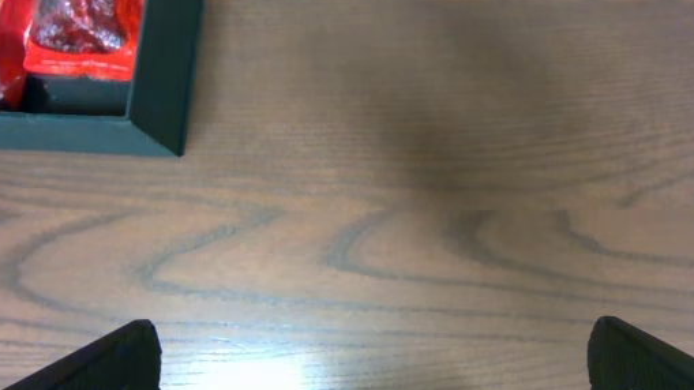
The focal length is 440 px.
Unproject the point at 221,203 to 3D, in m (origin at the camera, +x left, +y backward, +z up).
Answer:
(0.093, -0.333, -0.006)

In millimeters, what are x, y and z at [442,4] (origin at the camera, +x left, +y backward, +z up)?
(-80, -363, 159)

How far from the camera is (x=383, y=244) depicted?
0.326 m

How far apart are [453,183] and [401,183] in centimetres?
4.0

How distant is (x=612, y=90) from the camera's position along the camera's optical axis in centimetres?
34.7

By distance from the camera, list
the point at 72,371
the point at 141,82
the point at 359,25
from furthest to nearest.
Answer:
the point at 359,25, the point at 141,82, the point at 72,371

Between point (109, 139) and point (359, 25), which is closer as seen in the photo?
point (109, 139)

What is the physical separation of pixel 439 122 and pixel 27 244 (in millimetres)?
318

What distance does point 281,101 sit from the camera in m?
0.348

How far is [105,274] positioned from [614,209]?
0.381m

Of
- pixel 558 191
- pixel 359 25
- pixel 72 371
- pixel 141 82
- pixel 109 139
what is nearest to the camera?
pixel 72 371

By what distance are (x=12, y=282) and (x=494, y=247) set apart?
348 mm

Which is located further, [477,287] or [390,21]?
[390,21]

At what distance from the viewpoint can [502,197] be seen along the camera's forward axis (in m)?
0.331

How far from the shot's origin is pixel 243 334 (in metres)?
0.315

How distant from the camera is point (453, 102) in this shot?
13.62 inches

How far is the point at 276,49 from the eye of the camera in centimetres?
35.6

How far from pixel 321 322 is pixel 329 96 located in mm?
171

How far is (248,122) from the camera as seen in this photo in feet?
1.132

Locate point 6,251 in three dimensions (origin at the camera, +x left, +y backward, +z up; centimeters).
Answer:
(24.6, -32.9, -4.1)

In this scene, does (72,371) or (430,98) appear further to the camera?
(430,98)

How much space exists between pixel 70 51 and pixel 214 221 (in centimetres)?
15.9

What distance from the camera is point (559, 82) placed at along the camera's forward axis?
1.144 feet
